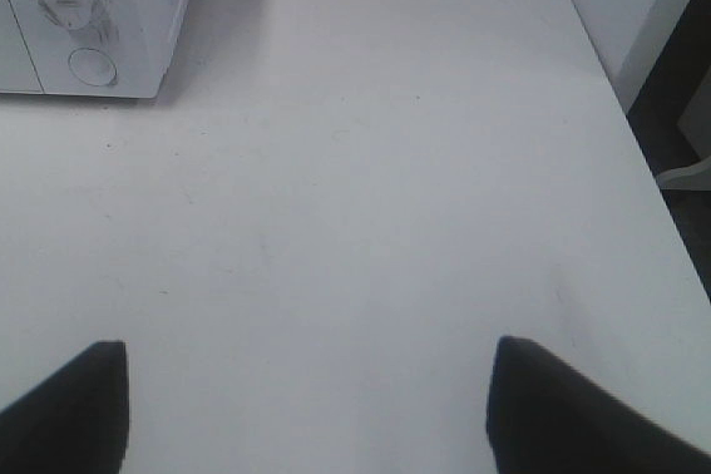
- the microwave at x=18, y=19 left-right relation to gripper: left
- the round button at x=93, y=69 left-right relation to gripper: left
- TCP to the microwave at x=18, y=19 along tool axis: 0.388 metres
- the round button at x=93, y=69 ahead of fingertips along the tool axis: 0.407 metres
